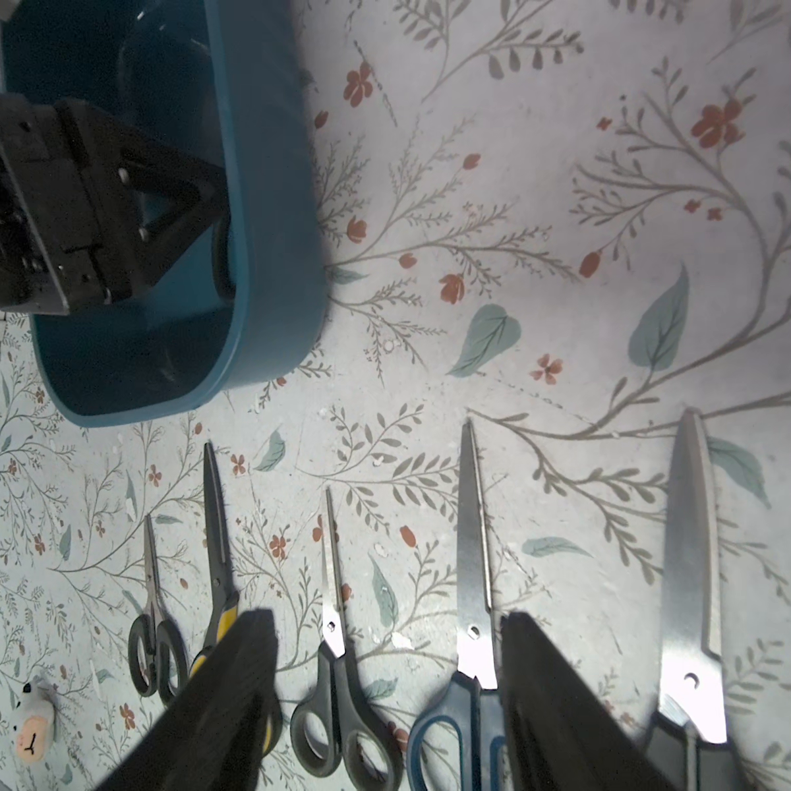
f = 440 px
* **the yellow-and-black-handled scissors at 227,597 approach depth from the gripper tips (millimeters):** 119
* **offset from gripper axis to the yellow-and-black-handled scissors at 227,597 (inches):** left: 3.7, down: 5.2
